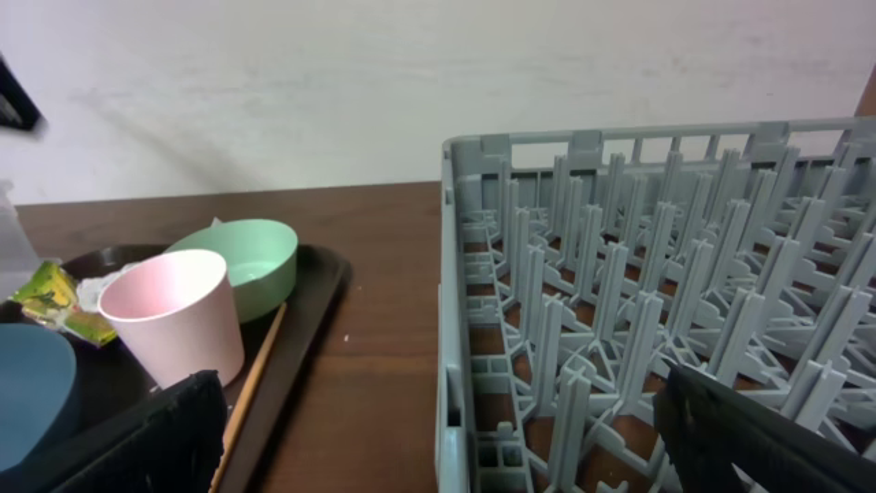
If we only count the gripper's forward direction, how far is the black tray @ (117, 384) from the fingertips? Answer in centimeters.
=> 17.7cm.
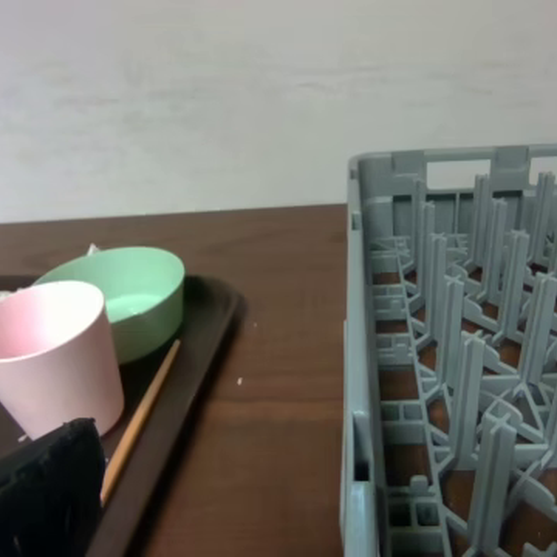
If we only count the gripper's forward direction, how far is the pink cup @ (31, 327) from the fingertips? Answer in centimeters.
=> 19.5cm.
